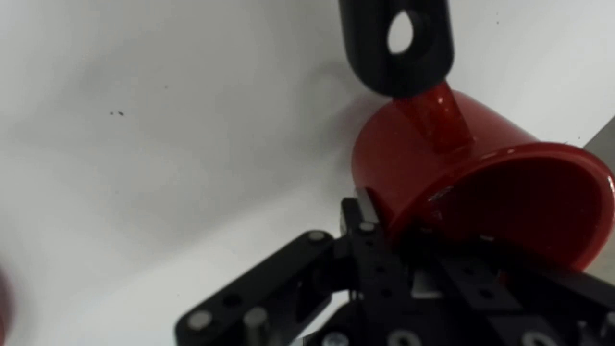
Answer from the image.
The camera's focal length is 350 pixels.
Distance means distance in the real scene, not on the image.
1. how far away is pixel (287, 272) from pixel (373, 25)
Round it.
7 centimeters.
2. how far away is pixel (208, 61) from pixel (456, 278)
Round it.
15 centimeters.
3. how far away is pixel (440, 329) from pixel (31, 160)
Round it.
22 centimeters.
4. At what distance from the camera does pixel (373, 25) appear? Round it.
9 centimeters.
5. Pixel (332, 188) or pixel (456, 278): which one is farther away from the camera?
Pixel (332, 188).
